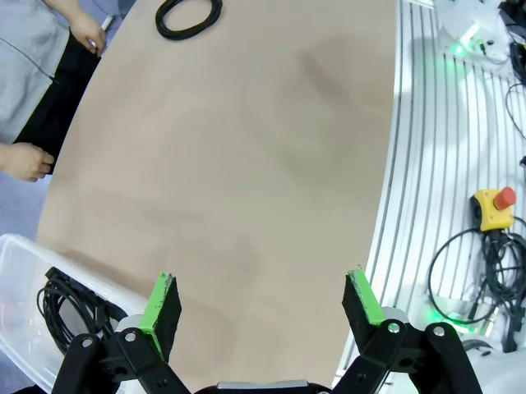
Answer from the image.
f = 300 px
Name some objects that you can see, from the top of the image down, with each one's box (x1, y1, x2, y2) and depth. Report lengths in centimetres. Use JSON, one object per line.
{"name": "black coiled cable", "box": [155, 0, 223, 40], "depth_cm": 50.7}
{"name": "black coiled cable", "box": [427, 228, 526, 352], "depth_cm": 46.2}
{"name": "clear plastic bin", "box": [0, 235, 147, 393], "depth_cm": 38.3}
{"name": "black coiled cable", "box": [37, 268, 127, 355], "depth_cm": 36.7}

